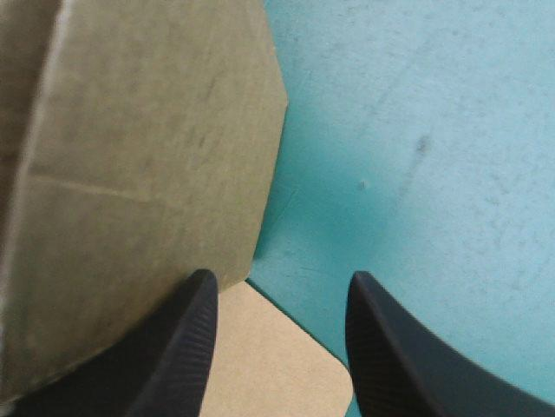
Of pixel x=235, y=108 and pixel x=38, y=111, the more distant from the viewpoint is pixel x=235, y=108.
The distance between the lens and pixel x=264, y=184 is 22.0 centimeters.
Comparing pixel x=231, y=341 with pixel x=129, y=242, the object at greater depth is pixel x=231, y=341.
Comparing pixel x=96, y=363 with pixel x=512, y=62, the nearer to the camera is pixel x=96, y=363.
The real-world distance between pixel x=264, y=184 and pixel x=512, y=62 is approximately 13.8 centimeters.
Between pixel x=129, y=242 and pixel x=231, y=341, the distance is 17.9 centimeters.
Between pixel x=235, y=108 and pixel x=96, y=363, the distance is 8.6 centimeters.
